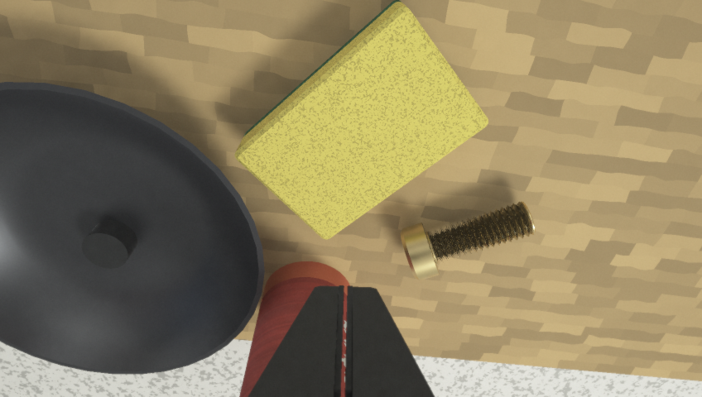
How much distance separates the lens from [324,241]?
262 mm

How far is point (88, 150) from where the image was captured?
22.6 centimetres

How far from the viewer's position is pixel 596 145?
0.233 meters

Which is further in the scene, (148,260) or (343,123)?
(148,260)

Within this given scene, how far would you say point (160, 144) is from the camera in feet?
0.702

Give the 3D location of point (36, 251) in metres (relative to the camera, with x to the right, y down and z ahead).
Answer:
(-0.185, 0.031, 0.255)

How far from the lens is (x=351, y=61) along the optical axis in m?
0.182

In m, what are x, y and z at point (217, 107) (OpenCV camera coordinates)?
(-0.068, -0.046, 0.220)

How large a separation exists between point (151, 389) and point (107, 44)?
0.255 meters

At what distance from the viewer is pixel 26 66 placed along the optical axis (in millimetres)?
208

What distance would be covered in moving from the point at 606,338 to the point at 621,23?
217mm

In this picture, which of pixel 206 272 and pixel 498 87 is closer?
pixel 498 87

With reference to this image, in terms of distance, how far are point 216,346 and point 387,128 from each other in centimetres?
16.3

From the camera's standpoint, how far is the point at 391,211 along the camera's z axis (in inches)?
9.93

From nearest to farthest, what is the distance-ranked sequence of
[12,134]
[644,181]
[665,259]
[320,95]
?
1. [320,95]
2. [12,134]
3. [644,181]
4. [665,259]

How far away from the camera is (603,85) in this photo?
0.713 feet

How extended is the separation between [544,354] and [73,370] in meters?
0.344
